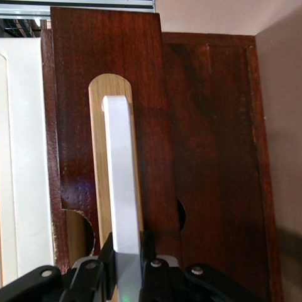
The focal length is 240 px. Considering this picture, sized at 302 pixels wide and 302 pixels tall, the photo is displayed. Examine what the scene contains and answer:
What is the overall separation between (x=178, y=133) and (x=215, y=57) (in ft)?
0.27

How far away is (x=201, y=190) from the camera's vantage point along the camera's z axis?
223 millimetres

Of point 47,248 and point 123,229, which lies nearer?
point 123,229

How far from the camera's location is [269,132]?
0.23 meters

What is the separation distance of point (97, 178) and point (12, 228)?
3.71 inches

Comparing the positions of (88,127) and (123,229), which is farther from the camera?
(88,127)

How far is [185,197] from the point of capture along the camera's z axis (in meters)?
0.22

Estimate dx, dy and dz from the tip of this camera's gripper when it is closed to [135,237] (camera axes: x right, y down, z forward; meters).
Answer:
(0.006, -0.006, -0.025)

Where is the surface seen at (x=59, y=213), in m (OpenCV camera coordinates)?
(-0.077, 0.052, 0.202)

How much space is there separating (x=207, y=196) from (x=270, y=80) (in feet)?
0.40

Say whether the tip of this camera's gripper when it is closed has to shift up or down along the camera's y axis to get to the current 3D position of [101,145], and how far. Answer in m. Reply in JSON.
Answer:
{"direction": "up", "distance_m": 0.059}

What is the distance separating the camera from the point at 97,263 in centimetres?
11.3

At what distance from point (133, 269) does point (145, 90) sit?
12.2 cm

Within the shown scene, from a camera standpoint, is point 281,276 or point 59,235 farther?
point 281,276

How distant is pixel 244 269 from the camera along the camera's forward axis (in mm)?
227

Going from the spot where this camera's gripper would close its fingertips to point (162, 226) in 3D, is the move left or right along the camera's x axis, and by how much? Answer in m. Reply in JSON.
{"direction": "right", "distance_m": 0.024}

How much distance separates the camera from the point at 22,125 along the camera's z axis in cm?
20.2

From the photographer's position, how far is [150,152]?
7.16 inches

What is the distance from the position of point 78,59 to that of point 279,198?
211mm

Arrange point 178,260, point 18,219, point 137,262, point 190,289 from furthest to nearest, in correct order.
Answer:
point 18,219 > point 178,260 > point 137,262 > point 190,289

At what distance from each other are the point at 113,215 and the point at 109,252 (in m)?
0.02

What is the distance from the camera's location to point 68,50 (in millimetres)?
179

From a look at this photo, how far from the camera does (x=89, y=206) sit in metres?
0.17

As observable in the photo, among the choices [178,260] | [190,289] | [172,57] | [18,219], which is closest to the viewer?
[190,289]

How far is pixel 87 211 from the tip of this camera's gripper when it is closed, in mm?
33

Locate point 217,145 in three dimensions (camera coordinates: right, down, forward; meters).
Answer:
(0.061, -0.005, 0.227)

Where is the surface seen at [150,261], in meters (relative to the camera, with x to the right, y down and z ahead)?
(-0.001, 0.054, 0.118)
